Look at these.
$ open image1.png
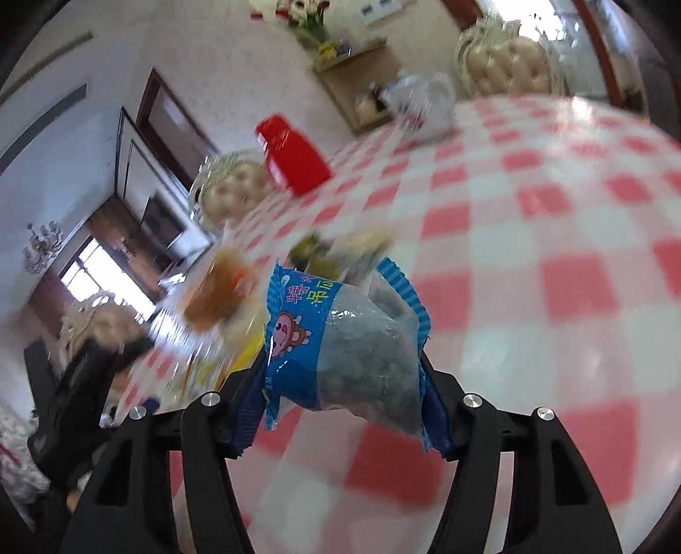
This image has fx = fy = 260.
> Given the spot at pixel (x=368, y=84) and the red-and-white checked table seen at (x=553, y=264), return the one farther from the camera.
spot at pixel (x=368, y=84)
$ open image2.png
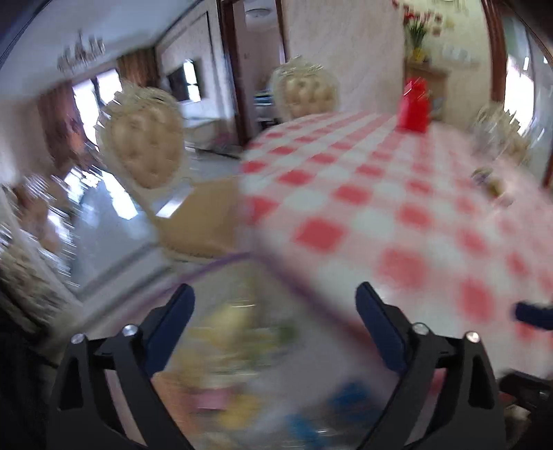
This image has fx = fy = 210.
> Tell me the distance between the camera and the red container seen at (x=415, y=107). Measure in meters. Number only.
0.611
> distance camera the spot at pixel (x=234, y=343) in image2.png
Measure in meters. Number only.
0.263
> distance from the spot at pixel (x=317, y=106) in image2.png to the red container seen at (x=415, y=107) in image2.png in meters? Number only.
0.807
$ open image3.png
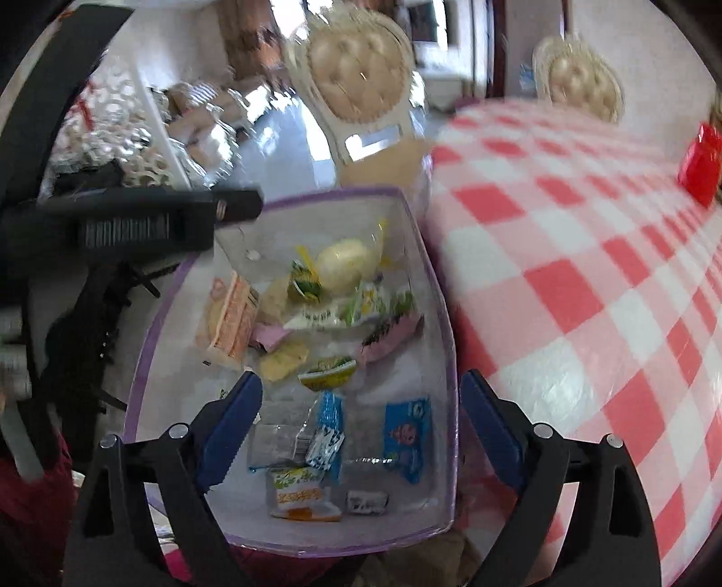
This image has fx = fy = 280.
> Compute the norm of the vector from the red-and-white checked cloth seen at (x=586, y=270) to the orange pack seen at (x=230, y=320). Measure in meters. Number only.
0.352
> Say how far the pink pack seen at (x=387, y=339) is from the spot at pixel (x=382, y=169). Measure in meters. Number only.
0.740
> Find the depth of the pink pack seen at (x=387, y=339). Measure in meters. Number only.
0.280
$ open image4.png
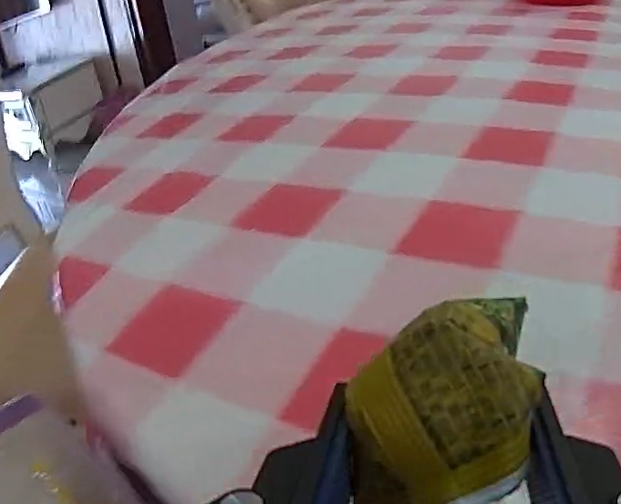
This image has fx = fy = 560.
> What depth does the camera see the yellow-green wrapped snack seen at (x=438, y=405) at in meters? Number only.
0.099
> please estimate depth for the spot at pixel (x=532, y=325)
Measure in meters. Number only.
0.230
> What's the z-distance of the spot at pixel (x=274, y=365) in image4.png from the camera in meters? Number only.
0.247
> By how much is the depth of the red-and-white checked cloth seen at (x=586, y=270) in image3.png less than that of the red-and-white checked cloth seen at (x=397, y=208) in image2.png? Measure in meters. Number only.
0.123
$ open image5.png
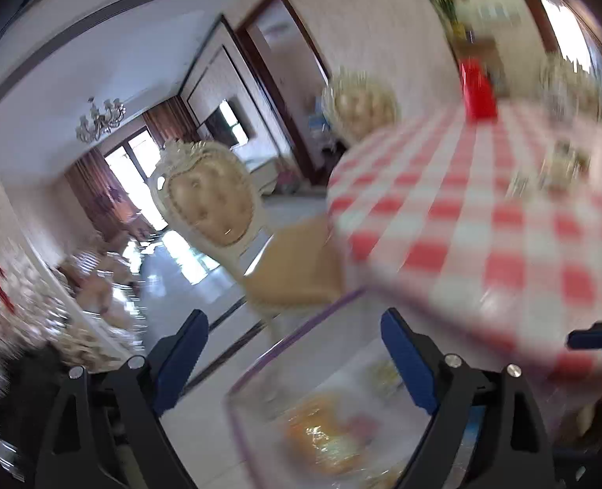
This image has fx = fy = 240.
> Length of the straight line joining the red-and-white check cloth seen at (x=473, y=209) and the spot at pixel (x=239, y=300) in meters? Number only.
1.684
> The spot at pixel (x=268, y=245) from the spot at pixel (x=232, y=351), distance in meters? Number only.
0.738
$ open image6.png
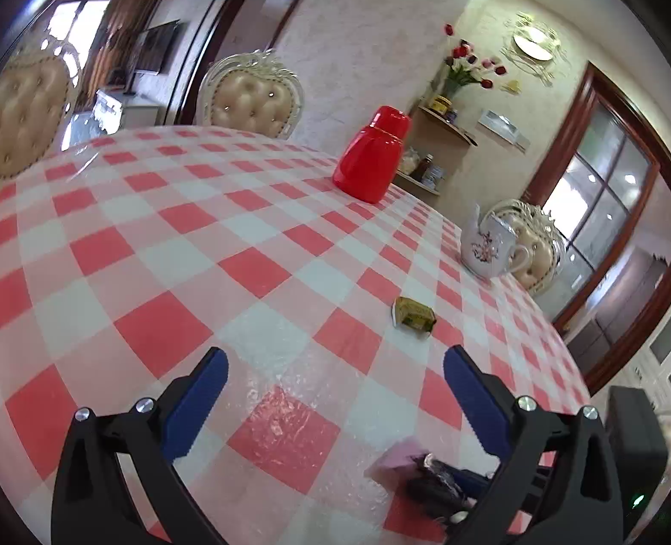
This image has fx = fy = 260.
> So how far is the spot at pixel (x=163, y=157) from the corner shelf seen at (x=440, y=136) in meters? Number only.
1.360
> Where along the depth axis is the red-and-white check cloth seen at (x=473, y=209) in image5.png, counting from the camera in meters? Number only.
0.319
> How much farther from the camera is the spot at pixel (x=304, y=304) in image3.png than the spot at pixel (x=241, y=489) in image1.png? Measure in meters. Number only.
0.196
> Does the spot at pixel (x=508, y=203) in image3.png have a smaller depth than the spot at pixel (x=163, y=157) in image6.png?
yes
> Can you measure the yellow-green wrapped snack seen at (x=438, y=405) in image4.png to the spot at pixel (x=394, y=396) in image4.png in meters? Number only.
0.008
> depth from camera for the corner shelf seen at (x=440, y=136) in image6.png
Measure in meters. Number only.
1.233
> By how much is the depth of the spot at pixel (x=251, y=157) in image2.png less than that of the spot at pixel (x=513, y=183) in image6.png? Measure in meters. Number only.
0.688
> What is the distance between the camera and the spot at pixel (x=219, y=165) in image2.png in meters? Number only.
2.525
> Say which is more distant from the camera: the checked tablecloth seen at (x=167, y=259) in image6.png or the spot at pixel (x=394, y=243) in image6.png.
spot at pixel (x=394, y=243) in image6.png
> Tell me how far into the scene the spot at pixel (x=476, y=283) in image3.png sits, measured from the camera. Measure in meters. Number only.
0.184
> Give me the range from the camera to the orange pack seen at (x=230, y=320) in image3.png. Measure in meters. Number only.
0.279
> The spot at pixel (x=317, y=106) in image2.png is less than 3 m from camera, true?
yes
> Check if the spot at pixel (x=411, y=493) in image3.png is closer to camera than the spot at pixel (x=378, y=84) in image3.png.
yes
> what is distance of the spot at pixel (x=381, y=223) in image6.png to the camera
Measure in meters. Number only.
0.542
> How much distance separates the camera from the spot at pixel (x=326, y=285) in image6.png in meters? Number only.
0.285
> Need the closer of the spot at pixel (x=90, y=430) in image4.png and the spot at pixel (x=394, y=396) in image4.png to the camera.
spot at pixel (x=394, y=396) in image4.png
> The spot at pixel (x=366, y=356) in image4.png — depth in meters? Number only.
0.238
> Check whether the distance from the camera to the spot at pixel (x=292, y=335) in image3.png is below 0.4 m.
yes
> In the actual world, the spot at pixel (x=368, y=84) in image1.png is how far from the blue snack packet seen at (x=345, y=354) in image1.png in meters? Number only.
1.501
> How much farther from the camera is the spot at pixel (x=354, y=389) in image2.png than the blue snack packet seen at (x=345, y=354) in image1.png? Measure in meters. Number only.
0.114
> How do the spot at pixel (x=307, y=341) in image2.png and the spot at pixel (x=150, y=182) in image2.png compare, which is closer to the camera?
spot at pixel (x=307, y=341) in image2.png
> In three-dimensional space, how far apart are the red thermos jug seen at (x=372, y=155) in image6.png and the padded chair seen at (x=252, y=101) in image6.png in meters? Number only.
0.818
